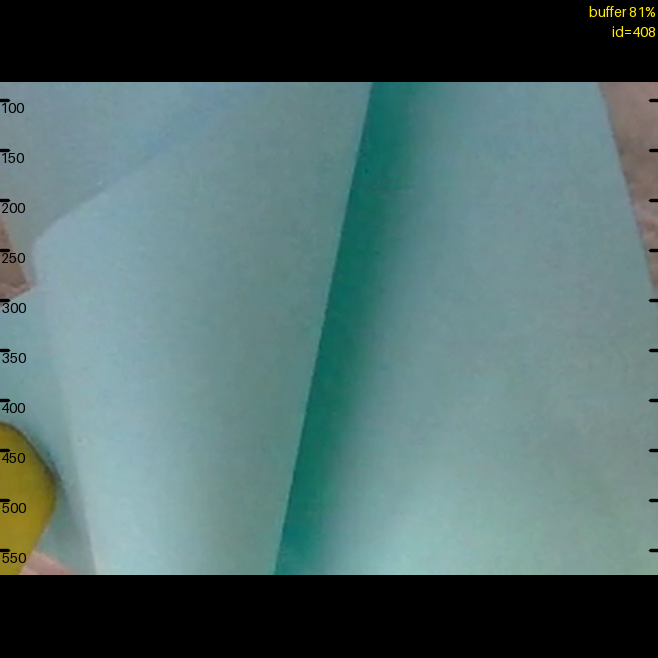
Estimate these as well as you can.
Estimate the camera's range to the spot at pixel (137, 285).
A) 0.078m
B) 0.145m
A
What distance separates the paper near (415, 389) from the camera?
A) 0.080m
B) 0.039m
A
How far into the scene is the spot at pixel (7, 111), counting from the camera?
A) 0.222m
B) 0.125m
B
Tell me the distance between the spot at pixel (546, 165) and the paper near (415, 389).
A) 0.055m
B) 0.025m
B
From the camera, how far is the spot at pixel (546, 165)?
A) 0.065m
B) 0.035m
A
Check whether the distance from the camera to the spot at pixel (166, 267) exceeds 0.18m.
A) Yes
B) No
B
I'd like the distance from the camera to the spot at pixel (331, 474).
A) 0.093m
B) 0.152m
A
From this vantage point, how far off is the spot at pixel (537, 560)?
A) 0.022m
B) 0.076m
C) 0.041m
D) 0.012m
B
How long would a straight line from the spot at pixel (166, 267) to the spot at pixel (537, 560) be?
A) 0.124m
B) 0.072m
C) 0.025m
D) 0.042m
D
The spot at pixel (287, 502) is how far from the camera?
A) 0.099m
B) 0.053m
A
